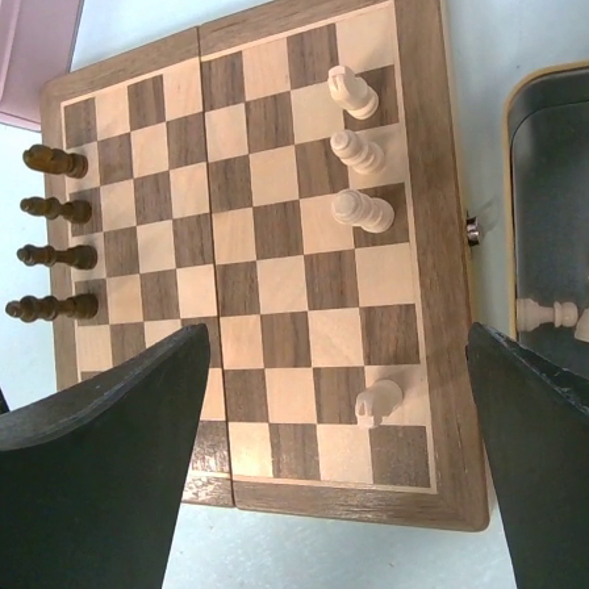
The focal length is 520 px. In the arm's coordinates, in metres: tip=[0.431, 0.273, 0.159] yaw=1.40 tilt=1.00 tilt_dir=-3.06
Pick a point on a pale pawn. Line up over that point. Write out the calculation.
Pale pawn: pixel (351, 92)
Going straight down, the gripper lands at: (423, 323)
Gap right in the image ≈ -0.022 m
Gap up in the image ≈ 0.107 m
Image right, in the arm's axes = (cos(yaw), sin(yaw)) = (cos(1.40), sin(1.40)) = (0.170, 0.985)
Image up, in the arm's axes = (-sin(yaw), cos(yaw)) = (-0.985, 0.170)
Move = gap right × image right + gap up × image up = -0.022 × (0.170, 0.985) + 0.107 × (-0.985, 0.170) = (-0.109, -0.003) m
New position = tip + move = (0.431, 0.273) + (-0.109, -0.003) = (0.322, 0.270) m
Distance to move = √((-0.109)² + (-0.003)²) = 0.109 m
Lined up already (within 0.02 m)? 0.109 ≥ 0.02, so no
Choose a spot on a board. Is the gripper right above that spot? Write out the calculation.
Board: pixel (201, 129)
Going straight down, the gripper lands at: (423, 323)
Gap right in the image ≈ -0.129 m
Gap up in the image ≈ 0.114 m
Image right, in the arm's axes = (cos(yaw), sin(yaw)) = (cos(1.40), sin(1.40)) = (0.170, 0.985)
Image up, in the arm's axes = (-sin(yaw), cos(yaw)) = (-0.985, 0.170)
Move = gap right × image right + gap up × image up = -0.129 × (0.170, 0.985) + 0.114 × (-0.985, 0.170) = (-0.134, -0.108) m
New position = tip + move = (0.431, 0.273) + (-0.134, -0.108) = (0.297, 0.165) m
Distance to move = √((-0.134)² + (-0.108)²) = 0.172 m
Lined up (within 0.02 m)? 0.172 ≥ 0.02, so no
